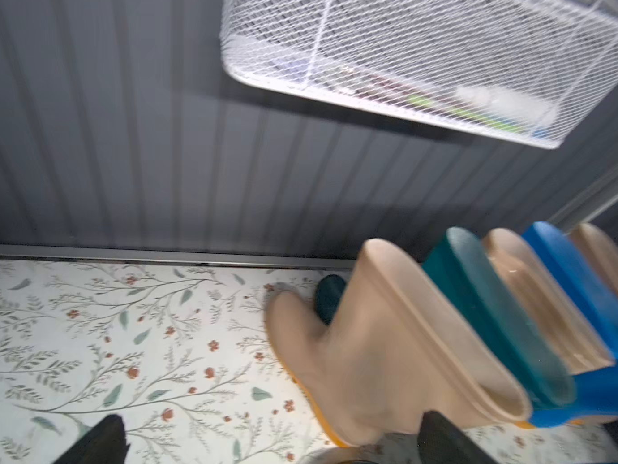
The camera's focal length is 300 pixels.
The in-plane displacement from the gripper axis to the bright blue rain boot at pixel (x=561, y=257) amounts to 34.5 centimetres right and 7.4 centimetres down.
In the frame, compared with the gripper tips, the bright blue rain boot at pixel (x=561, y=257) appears higher.
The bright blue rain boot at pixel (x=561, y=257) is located 43.5 centimetres from the end effector's fingertips.
